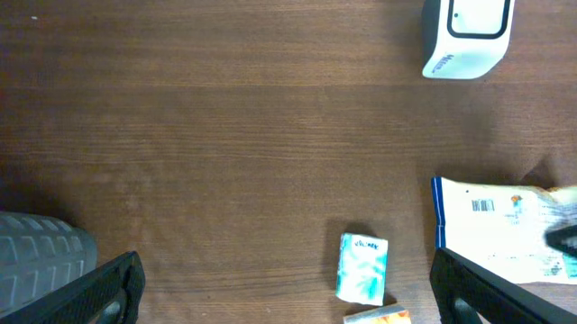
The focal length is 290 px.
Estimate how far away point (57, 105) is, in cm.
39.9
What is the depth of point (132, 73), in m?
0.41
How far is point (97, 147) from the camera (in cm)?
39.0
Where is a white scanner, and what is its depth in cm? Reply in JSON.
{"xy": [465, 23], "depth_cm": 35.4}
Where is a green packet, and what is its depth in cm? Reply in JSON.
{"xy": [361, 273], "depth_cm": 34.0}
